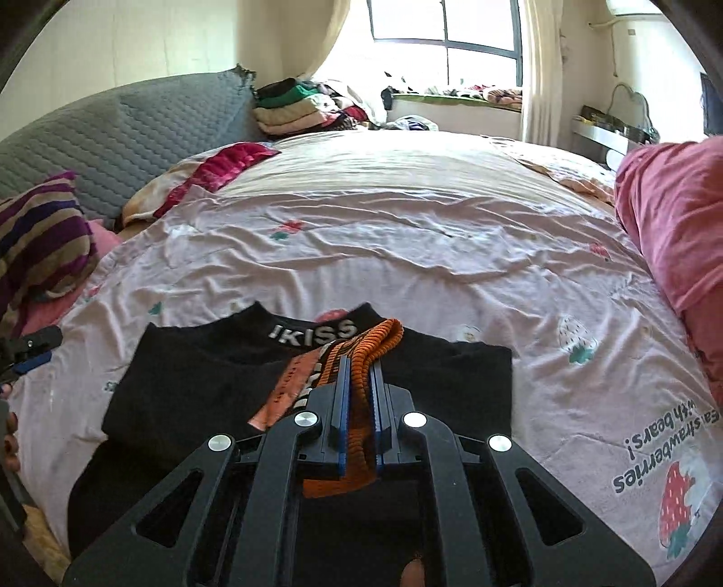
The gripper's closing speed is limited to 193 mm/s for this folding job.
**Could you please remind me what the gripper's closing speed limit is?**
193 mm/s.

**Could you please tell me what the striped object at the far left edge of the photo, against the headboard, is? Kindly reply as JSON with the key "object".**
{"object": "pillow"}

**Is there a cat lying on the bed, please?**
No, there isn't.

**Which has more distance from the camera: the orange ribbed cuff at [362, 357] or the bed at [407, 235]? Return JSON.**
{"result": "bed"}

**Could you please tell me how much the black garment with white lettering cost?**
I'm sorry, but the photo can't tell me what the garment cost.

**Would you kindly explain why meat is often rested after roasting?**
Resting lets the juices settle back through the meat, so fewer run out when it is carved.

